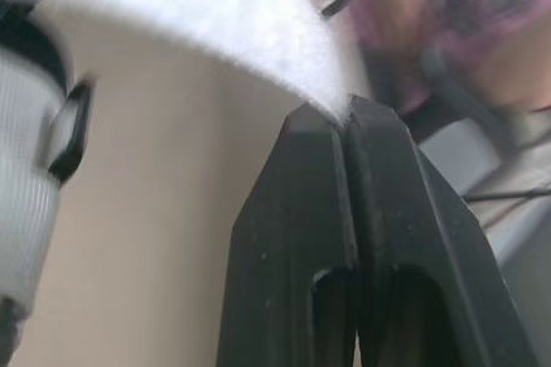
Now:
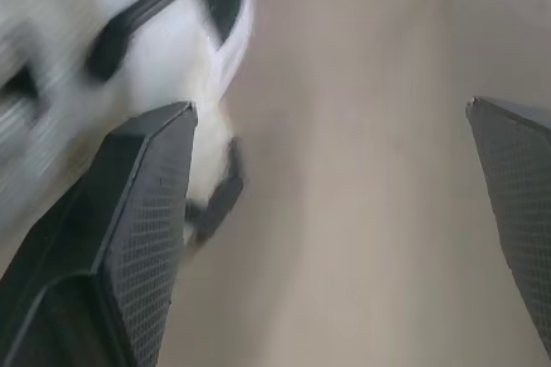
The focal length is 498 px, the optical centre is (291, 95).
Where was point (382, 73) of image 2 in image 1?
[174, 163]
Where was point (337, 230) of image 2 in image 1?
[113, 301]
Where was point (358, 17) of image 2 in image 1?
[161, 110]
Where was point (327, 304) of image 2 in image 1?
out of view
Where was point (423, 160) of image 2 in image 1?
[196, 242]
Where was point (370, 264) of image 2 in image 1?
[138, 332]
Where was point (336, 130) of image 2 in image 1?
[125, 211]
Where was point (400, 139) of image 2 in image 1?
[180, 222]
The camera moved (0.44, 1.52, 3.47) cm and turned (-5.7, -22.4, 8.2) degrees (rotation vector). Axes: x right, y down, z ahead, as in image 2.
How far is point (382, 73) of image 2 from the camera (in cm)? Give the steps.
Match in image 1: (174, 163)
Lens distortion: small
Without the rotation = (174, 163) rotated by (5.7, 22.4, -8.2) degrees = (378, 114)
Parallax in y = 114 - 73 = 41 px
Pixels from centre = 114 - 95 = 19 px
Depth = (focal length * move down - pixels from centre * move ahead) / parallax = (498 * 1.52 - 19 * 3.47) / 41 = (756.96 - 65.93) / 41 = 691.03 / 41 = 16.9 cm
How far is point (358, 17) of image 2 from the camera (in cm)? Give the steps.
Match in image 1: (161, 110)
Lens distortion: small
Without the rotation = (161, 110) rotated by (5.7, 22.4, -8.2) degrees = (358, 64)
Parallax in y = 64 - 17 = 47 px
Pixels from centre = 64 - 95 = -31 px
Depth = (focal length * move down - pixels from centre * move ahead) / parallax = (498 * 1.52 - (-31) * 3.47) / 47 = (756.96 - (-107.57)) / 47 = 864.53 / 47 = 18.4 cm
